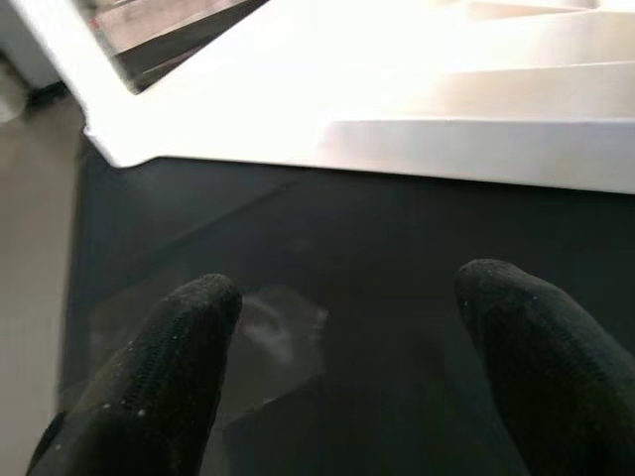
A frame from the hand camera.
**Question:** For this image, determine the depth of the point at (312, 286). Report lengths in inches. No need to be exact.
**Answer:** I'd estimate 8 inches.

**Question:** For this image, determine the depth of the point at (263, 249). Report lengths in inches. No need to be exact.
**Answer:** I'd estimate 9 inches.

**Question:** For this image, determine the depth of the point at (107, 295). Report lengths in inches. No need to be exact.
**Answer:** I'd estimate 9 inches.

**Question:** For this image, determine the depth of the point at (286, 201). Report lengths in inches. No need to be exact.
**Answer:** I'd estimate 10 inches.

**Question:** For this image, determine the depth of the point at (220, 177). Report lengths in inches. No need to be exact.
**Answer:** I'd estimate 12 inches.

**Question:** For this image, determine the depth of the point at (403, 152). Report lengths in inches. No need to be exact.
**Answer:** I'd estimate 9 inches.

